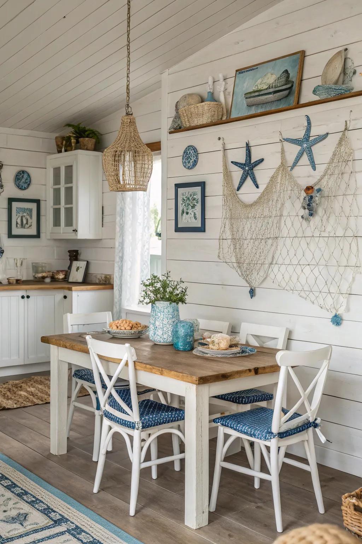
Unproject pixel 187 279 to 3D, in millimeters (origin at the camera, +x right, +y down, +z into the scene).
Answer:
(49, 57, 4113)

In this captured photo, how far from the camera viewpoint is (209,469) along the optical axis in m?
3.33

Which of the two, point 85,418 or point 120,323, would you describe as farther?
point 85,418

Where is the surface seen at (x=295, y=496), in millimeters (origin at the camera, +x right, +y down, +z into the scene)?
(583, 1144, 2783)

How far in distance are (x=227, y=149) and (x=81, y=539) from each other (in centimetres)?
256

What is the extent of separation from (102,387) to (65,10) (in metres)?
2.37

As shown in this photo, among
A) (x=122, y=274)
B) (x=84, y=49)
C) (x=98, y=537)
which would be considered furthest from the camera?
(x=122, y=274)

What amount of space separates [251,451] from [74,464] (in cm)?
103

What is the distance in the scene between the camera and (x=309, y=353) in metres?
2.38

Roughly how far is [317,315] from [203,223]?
3.75ft

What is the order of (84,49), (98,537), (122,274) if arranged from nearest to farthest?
(98,537) < (84,49) < (122,274)

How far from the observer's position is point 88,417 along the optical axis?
4.10m

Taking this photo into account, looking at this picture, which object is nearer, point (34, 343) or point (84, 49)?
point (84, 49)

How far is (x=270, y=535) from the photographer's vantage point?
93.9 inches

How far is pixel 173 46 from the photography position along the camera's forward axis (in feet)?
12.9

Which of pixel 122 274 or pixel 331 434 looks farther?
pixel 122 274

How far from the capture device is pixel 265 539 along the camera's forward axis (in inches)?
92.4

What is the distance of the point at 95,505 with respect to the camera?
2.64m

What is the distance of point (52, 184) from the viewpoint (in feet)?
18.4

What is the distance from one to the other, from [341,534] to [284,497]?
7.64 feet

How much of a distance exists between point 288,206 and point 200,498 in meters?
1.81

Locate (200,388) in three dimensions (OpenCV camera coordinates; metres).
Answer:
(0.08, 0.50, 2.37)

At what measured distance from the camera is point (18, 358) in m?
5.10
